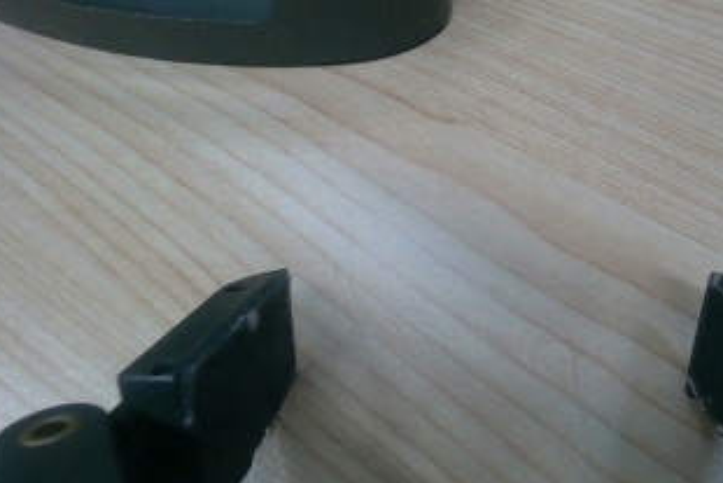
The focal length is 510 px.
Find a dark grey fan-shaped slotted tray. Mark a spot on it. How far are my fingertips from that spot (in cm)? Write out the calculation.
Where the fingertips would meet: at (482, 318), depth ≈ 11.2 cm
Dark grey fan-shaped slotted tray: at (241, 29), depth ≈ 18.1 cm
Ahead = object depth − fingertip depth = 18.1 − 11.2 = 6.9 cm
Right of the fingertips ≈ -8.1 cm
Down from the fingertips ≈ -9.9 cm
Total distance = √(ahead² + right² + down²) = √(6.9² + (-8.1)² + (-9.9)²) = 14.5 cm
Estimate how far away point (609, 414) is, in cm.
13.0
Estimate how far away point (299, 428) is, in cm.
12.9
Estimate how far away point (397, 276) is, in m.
0.149
